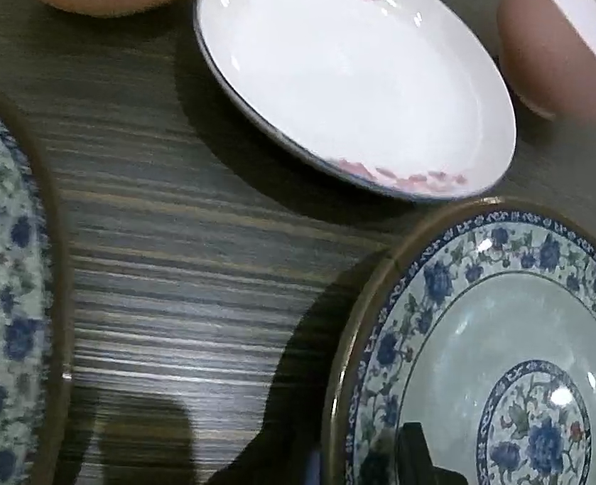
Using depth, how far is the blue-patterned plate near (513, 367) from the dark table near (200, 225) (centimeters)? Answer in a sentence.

The distance separating the blue-patterned plate near (513, 367) and the dark table near (200, 225) is roughly 12.7 cm.

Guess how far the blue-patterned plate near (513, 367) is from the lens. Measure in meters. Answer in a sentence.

The blue-patterned plate near (513, 367) has a depth from the camera of 0.146 m.

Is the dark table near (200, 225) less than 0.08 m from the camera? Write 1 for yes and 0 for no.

0

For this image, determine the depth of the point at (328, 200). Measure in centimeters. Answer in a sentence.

Relative to the camera, the point at (328, 200) sits at a depth of 17.4 cm.

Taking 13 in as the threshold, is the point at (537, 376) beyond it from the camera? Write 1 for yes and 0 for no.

0

